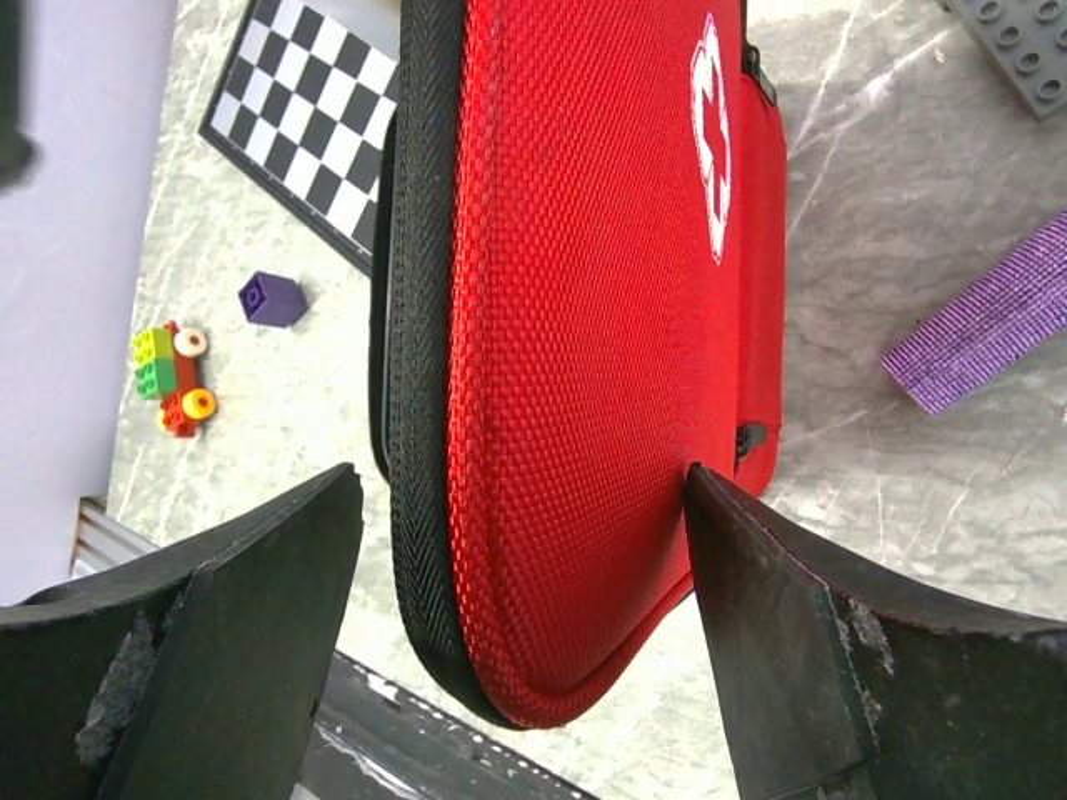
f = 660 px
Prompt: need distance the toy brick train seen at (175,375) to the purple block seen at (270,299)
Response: That's roughly 0.170 meters.

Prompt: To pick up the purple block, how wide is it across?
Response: About 0.057 meters across.

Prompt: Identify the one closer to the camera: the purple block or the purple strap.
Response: Looks like the purple strap.

